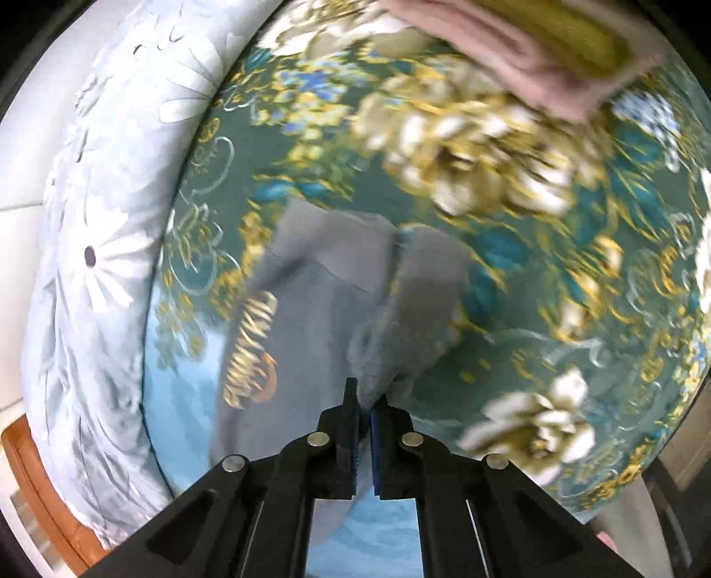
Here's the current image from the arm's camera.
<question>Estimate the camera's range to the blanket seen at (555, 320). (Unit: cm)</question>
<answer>approx. 18.0 cm</answer>
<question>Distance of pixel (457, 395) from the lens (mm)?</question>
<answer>approx. 216 mm</answer>
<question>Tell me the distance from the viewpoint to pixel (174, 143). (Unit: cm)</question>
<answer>approx. 21.7 cm</answer>
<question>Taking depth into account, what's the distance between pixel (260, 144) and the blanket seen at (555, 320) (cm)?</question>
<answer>approx. 31.1 cm</answer>
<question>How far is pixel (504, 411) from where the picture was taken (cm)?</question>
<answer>approx. 20.8 cm</answer>
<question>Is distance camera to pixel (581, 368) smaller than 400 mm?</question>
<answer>yes</answer>
